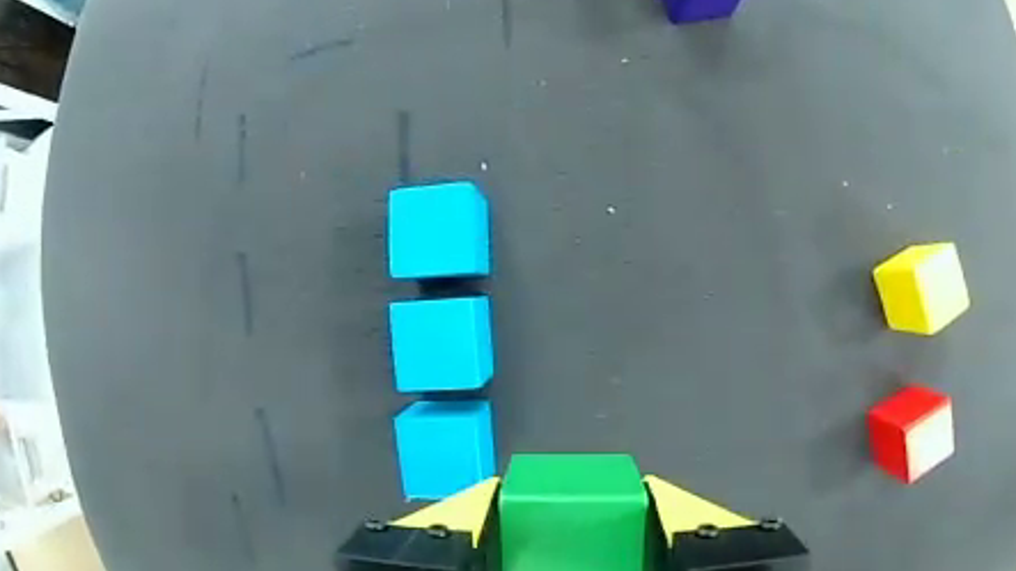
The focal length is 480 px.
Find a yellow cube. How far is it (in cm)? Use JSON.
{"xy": [923, 285], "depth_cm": 15.5}
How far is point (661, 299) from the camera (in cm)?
18.5
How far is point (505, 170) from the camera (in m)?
0.182
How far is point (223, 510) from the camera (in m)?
0.184
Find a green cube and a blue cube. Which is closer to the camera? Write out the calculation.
Green cube: pixel (572, 510), depth ≈ 9.4 cm
Blue cube: pixel (439, 221), depth ≈ 15.3 cm
Comparison: 9.4 < 15.3
Answer: green cube
